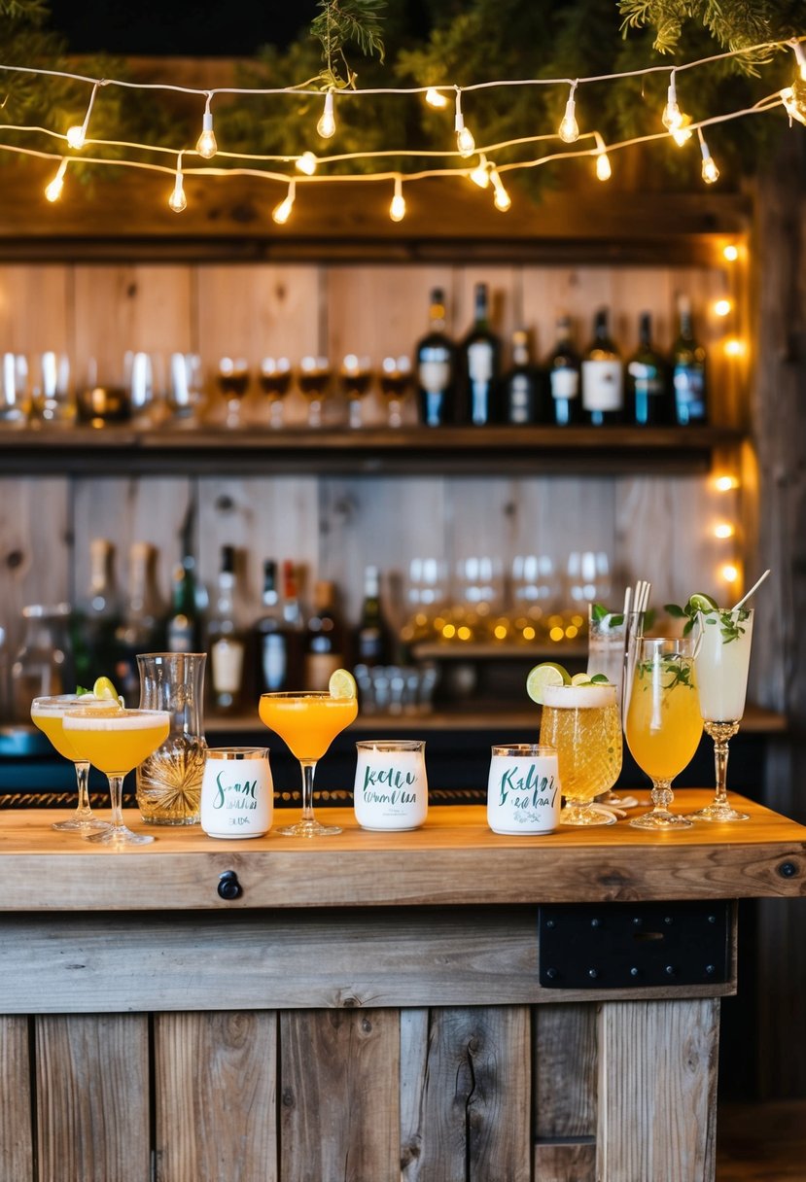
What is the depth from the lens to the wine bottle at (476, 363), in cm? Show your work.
Opposite edges: (479, 282), (479, 426)
True span across the line of sight ~ 36.0 cm
Apparent span = 426 - 282 = 144 px
Focal length ~ 1240 px
Depth = focal length * true span / apparent span = 1240 * 36.0 / 144 = 310.0 cm
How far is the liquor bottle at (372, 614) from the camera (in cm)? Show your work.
Opposite edges: (373, 565), (373, 667)
True span across the line of sight ~ 26.1 cm
Apparent span = 667 - 565 = 102 px
Depth = focal length * true span / apparent span = 1240 * 26.1 / 102 = 317.3 cm
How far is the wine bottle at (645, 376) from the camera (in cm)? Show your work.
Opposite edges: (647, 312), (647, 426)
True span across the line of sight ~ 28.7 cm
Apparent span = 426 - 312 = 114 px
Depth = focal length * true span / apparent span = 1240 * 28.7 / 114 = 312.2 cm
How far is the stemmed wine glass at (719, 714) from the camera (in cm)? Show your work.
Opposite edges: (723, 609), (718, 822)
True span across the line of sight ~ 28.2 cm
Apparent span = sqrt((723 - 718)**2 + (822 - 609)**2) = 213 px
Depth = focal length * true span / apparent span = 1240 * 28.2 / 213 = 164.2 cm
